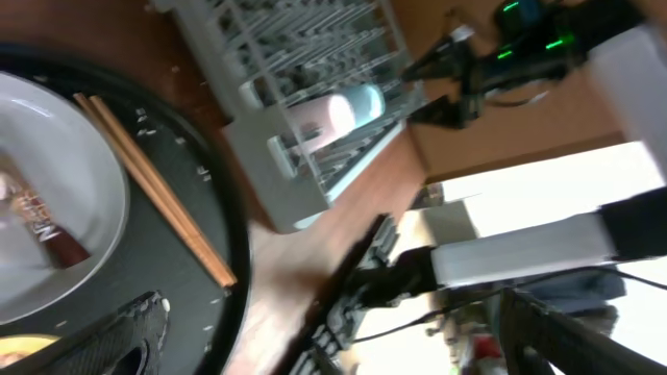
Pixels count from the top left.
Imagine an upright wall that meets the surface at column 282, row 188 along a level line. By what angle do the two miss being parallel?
5°
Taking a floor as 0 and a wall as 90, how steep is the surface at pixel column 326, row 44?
21°
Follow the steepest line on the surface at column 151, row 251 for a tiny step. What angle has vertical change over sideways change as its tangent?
1°
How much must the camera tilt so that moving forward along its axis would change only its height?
54°
